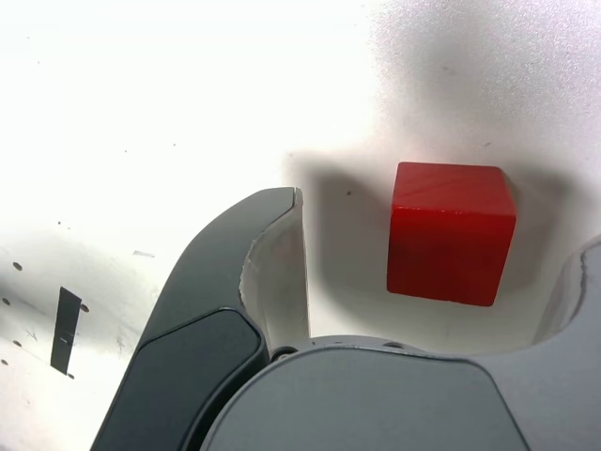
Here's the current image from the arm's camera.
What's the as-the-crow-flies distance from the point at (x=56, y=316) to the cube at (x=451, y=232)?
34.3 cm

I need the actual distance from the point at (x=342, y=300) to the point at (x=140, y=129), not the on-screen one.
14.5 cm

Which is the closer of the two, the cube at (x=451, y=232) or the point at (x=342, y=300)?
the cube at (x=451, y=232)

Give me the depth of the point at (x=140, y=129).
19.2 cm

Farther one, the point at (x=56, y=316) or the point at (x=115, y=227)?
the point at (x=56, y=316)

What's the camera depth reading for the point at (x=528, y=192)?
15.0 cm

